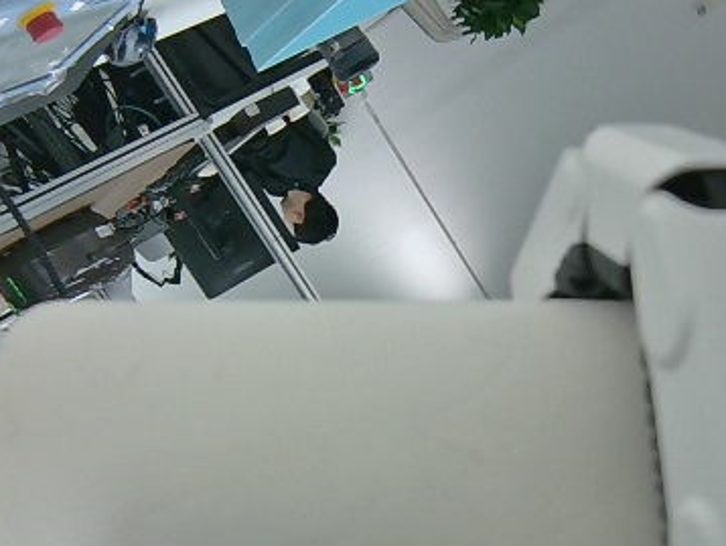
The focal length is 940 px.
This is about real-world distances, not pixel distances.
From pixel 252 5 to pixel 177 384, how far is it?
101.2 centimetres

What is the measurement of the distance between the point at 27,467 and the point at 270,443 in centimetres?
2.9

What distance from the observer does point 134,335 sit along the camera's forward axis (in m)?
0.116

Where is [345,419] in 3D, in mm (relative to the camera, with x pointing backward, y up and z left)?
(-102, -16, 2)

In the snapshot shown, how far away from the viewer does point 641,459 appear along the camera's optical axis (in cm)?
9.6

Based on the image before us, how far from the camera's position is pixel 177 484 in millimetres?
103

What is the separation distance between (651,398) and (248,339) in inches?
1.83

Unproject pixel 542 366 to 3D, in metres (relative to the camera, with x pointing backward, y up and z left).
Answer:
(-0.102, -0.010, -0.020)

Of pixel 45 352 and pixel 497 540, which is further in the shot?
pixel 45 352

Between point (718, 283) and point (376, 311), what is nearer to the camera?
point (718, 283)

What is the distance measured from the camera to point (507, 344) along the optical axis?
0.105 metres

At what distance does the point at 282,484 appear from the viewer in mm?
100

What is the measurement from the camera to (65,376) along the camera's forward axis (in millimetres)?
113

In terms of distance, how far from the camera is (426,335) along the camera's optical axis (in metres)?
0.107

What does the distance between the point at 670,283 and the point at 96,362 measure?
0.218 ft

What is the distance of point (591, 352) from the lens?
4.07 inches

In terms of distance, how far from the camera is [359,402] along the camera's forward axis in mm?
103

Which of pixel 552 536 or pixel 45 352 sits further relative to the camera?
pixel 45 352

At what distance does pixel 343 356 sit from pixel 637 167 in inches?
1.50

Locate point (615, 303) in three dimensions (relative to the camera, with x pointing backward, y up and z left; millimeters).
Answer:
(-109, -4, -30)
